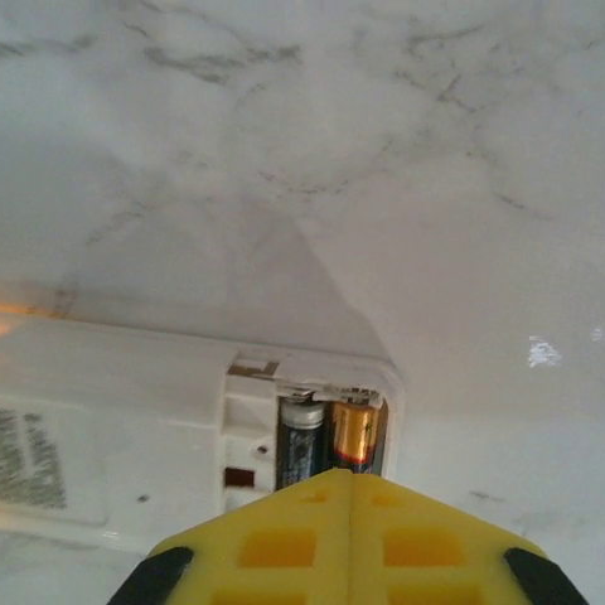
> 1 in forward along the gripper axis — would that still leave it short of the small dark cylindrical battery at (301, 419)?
No
